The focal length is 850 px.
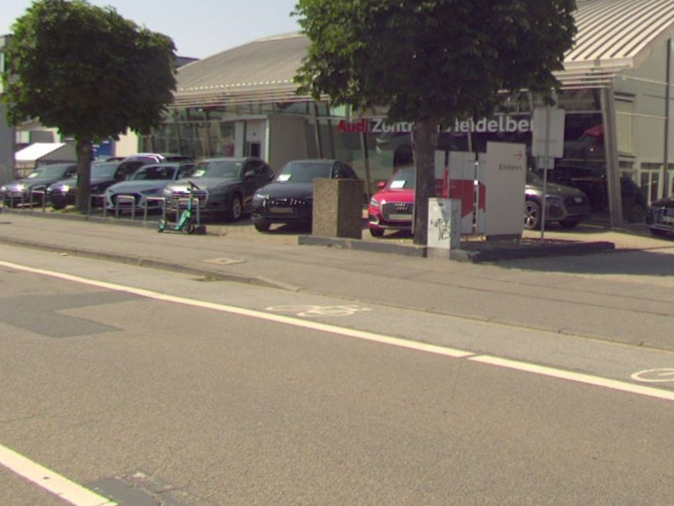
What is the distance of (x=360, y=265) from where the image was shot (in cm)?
1422

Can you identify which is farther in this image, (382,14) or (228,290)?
(382,14)

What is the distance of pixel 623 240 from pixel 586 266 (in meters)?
6.26

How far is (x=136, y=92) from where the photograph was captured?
2613 centimetres

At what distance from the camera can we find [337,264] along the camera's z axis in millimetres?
14619

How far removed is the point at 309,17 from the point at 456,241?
5006mm

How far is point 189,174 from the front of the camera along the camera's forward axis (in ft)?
77.8

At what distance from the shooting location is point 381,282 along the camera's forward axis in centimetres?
1269

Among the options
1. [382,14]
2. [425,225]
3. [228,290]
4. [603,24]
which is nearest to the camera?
[228,290]

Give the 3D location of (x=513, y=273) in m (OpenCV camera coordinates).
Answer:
(2.74, 0.32, 13.01)

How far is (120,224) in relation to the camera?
23332mm

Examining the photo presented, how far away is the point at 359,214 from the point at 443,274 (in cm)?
469

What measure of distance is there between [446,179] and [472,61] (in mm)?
3823

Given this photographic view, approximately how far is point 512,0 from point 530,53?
1208mm

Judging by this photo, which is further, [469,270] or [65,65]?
[65,65]

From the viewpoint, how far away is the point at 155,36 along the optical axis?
26.5 m

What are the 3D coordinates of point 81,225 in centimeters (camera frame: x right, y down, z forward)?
(-669, -78, 2396)

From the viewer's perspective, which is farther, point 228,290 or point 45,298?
point 228,290

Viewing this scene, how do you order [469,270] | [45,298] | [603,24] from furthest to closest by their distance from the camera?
[603,24]
[469,270]
[45,298]

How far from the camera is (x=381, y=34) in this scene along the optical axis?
1407 cm

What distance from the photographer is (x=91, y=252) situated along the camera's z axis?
17.7 metres

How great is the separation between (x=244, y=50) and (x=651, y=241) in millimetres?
26732

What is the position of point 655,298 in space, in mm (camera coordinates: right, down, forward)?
(4054, 585, 10469)
